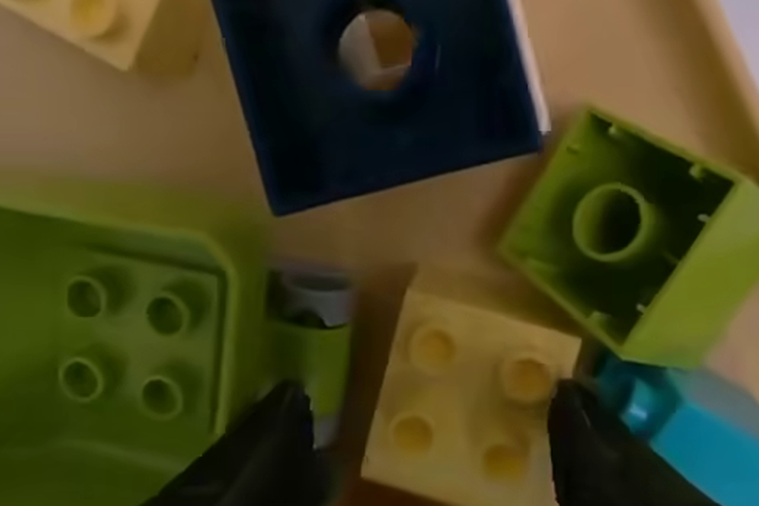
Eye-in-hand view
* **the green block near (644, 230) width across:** 4.0 cm
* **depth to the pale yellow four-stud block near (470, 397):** 10.3 cm
